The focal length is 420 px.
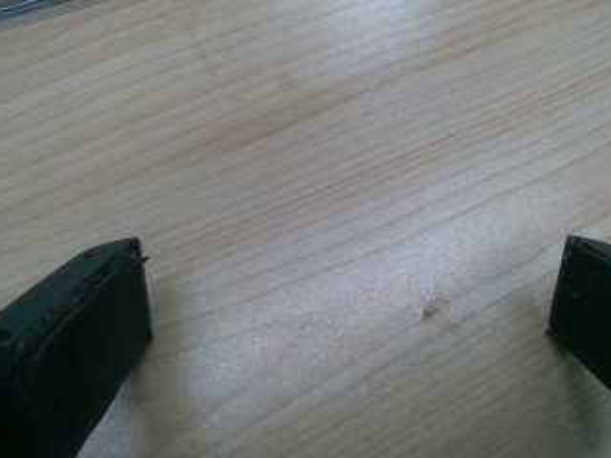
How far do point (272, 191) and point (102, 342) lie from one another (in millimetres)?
59

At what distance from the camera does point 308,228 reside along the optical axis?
0.11 m

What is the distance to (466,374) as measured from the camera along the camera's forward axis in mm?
93

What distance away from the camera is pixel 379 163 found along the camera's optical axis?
11.8 cm

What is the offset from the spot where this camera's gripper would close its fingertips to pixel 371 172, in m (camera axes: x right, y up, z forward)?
(0.009, 0.023, 0.004)

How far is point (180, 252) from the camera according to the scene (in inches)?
4.23

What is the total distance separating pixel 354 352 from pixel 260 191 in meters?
0.05

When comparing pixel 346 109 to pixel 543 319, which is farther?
pixel 346 109

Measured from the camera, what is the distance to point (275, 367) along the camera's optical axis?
0.10m

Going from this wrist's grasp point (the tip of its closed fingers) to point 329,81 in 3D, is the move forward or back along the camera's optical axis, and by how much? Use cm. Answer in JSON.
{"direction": "forward", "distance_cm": 1.9}

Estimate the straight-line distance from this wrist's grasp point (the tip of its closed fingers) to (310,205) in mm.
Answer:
16

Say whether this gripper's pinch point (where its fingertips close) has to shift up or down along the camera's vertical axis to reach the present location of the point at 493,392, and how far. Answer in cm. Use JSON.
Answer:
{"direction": "down", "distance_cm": 2.9}

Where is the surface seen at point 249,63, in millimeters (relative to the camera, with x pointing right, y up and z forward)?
(-19, 54, 136)

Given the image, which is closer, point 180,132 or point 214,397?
point 214,397

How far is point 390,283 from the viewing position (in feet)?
0.34

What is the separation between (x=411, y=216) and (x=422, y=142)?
2.5cm

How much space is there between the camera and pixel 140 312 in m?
0.08

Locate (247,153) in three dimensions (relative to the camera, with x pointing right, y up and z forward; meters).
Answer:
(-0.017, 0.022, 0.121)

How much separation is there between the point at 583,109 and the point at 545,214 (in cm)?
4.2

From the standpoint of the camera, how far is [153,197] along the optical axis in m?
0.12

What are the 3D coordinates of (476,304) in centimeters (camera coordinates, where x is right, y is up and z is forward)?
(4.1, -1.8, 10.0)

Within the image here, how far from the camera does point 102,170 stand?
0.12m

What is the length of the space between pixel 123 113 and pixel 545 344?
132mm
